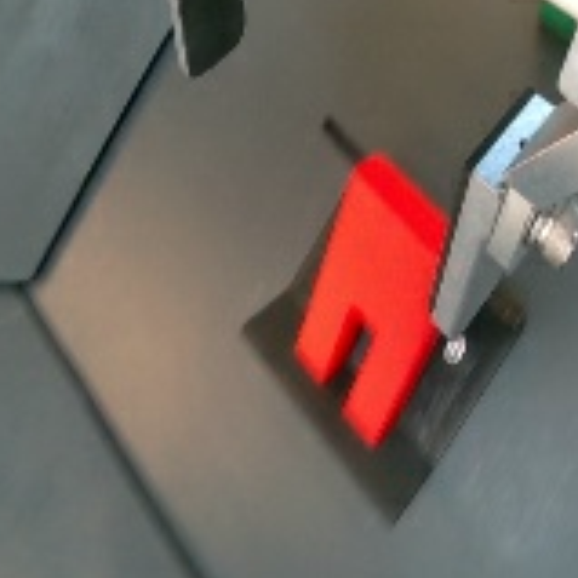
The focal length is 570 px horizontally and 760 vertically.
Query: Would you say the spot at (452, 52) or the spot at (41, 212) is farther from the camera?
Result: spot at (41, 212)
Query: What's the distance to the spot at (547, 150) from the camera position? Answer in cm. Roughly is fine.
Result: 9
Query: Please compute the straight-line distance between the spot at (27, 434) and the spot at (89, 89). Answer in cm. Roughly is fine.
Result: 19
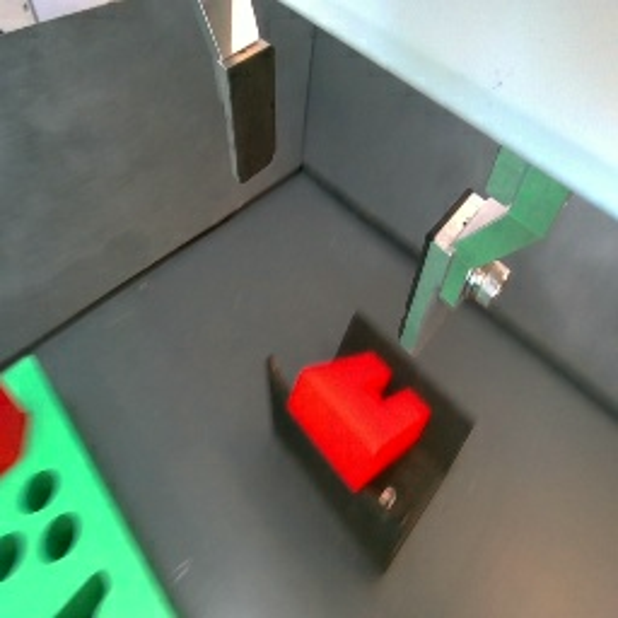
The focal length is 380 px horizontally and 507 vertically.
Query: Would you say the spot at (216, 348) or the spot at (510, 131) is farther from the camera?
Result: spot at (216, 348)
Query: What's the distance to the spot at (464, 32) from the camera position? Answer in cm. Roughly is fine.
Result: 7
Query: Please compute the straight-line distance between the spot at (162, 389) and the spot at (216, 348). Answer in cm. Roughly is fine.
Result: 6
